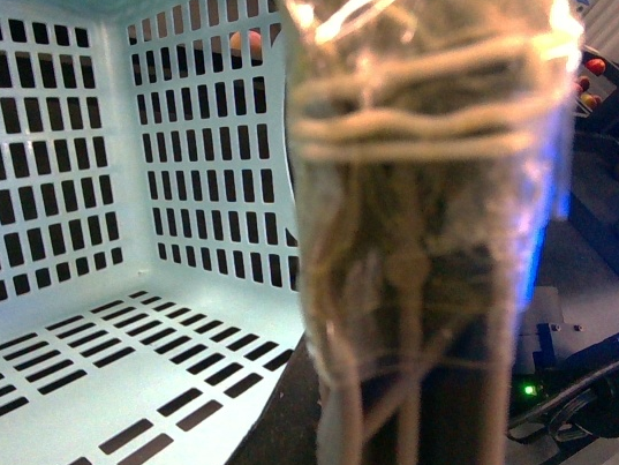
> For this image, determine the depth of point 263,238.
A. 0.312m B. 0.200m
A
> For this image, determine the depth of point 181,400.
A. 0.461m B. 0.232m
B
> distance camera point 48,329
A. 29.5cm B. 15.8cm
A
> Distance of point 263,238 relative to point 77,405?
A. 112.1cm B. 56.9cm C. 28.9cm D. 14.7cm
D
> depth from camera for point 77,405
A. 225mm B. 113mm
A
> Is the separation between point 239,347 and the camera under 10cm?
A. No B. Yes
A
